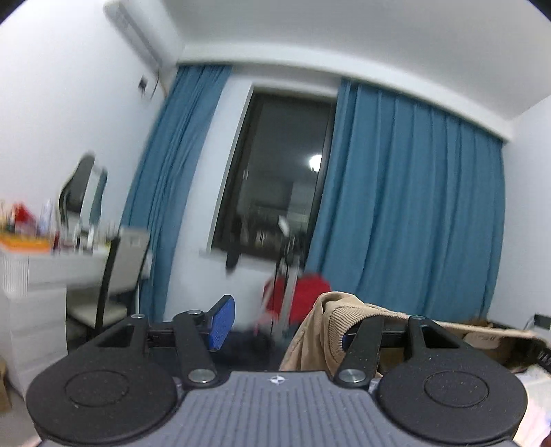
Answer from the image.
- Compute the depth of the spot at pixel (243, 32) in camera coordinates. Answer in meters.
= 1.60
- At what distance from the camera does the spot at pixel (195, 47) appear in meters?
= 1.73
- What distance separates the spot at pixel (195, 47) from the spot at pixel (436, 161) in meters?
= 2.30
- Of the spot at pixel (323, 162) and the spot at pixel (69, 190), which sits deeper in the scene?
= spot at pixel (323, 162)
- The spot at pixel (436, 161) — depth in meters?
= 1.68
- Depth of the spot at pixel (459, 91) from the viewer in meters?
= 1.55
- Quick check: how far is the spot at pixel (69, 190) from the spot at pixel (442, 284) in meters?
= 2.51
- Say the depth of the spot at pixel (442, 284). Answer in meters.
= 1.57
